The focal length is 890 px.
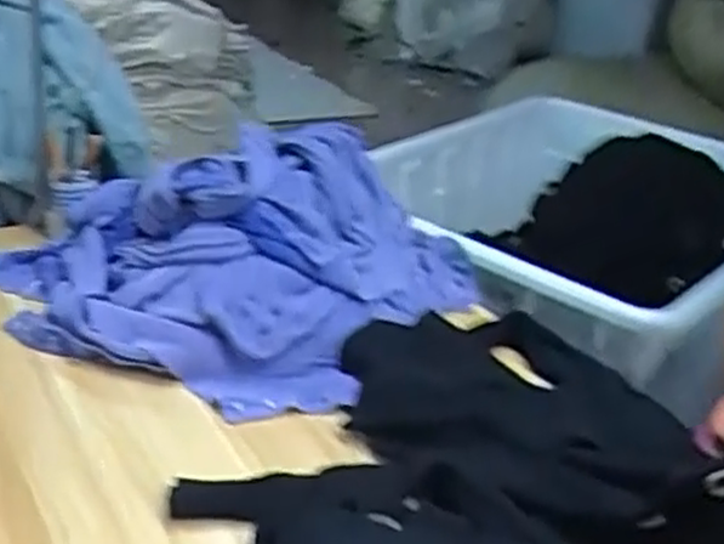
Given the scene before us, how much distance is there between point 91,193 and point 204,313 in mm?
334

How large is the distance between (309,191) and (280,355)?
0.268m

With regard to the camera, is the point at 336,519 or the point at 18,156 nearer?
the point at 336,519

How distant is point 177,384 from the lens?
39.52 inches

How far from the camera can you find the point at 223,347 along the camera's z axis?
1.033 m

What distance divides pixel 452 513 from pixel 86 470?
0.362m

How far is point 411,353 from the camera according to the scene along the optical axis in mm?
1075

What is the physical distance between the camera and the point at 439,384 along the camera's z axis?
3.242 feet

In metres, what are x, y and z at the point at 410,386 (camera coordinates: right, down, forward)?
(0.052, 0.129, 1.014)

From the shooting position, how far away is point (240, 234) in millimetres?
1100

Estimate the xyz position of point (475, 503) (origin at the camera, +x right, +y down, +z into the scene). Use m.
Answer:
(0.106, 0.220, 0.869)

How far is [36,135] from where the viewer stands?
1238mm

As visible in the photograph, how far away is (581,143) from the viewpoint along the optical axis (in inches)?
86.73

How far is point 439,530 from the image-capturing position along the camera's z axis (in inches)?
30.51

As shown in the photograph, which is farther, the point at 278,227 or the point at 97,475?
the point at 278,227

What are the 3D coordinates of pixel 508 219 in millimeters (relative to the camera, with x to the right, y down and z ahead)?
(352, -129, 2258)

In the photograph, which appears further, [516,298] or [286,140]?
[516,298]

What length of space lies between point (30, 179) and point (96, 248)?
7.71 inches

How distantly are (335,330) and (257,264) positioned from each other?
0.126 meters

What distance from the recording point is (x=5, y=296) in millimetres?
1123

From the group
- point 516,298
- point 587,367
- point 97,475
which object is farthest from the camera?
point 516,298

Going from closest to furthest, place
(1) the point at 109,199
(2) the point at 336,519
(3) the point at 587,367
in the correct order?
(2) the point at 336,519
(3) the point at 587,367
(1) the point at 109,199

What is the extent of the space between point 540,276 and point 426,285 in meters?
0.312
